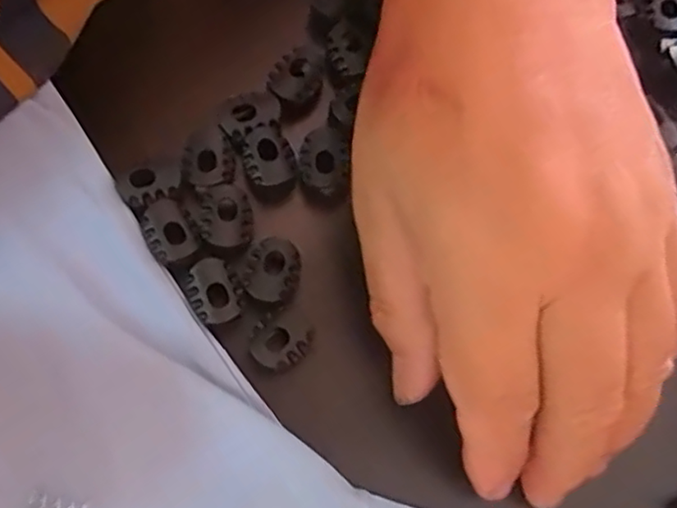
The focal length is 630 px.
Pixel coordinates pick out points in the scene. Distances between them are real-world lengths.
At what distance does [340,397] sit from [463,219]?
103 millimetres

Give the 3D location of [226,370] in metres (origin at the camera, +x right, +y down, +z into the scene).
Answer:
(-0.036, 0.037, 0.195)

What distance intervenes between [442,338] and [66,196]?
0.434 ft

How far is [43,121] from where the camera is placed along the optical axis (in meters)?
0.216

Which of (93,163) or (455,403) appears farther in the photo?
(93,163)

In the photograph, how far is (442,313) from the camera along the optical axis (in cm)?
15.7

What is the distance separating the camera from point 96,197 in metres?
0.208

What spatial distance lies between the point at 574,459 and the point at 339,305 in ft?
0.309

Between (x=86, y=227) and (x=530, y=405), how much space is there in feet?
0.481

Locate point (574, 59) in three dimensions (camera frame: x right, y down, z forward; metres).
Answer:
(0.054, -0.044, 0.156)

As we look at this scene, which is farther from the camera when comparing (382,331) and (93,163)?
(93,163)

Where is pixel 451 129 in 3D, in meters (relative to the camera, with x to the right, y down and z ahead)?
(0.025, -0.028, 0.151)

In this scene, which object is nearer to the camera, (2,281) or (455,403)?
(455,403)

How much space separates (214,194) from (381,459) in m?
0.108

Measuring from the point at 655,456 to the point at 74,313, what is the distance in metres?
0.196

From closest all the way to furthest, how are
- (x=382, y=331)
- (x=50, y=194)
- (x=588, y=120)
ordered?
1. (x=588, y=120)
2. (x=382, y=331)
3. (x=50, y=194)

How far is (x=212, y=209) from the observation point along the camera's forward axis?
20.6 centimetres

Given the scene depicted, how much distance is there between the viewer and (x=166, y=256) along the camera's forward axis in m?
0.201

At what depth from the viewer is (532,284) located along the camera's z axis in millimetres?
146

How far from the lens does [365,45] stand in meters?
0.232

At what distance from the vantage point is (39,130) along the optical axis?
21.5cm

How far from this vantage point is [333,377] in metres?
0.228

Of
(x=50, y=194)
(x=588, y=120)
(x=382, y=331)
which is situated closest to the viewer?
(x=588, y=120)
